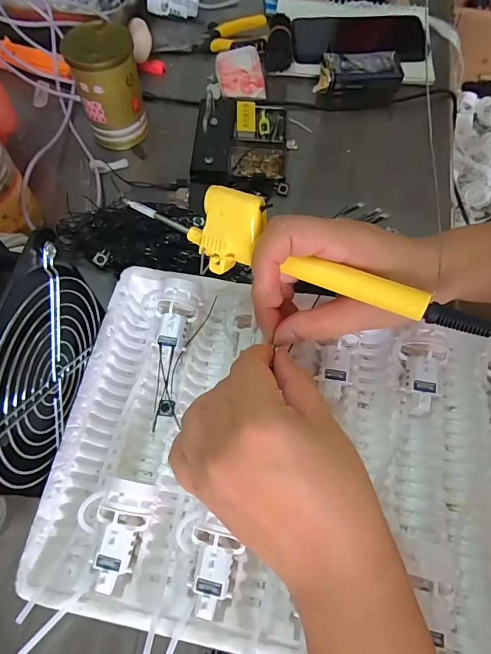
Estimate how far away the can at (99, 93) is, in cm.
42.0
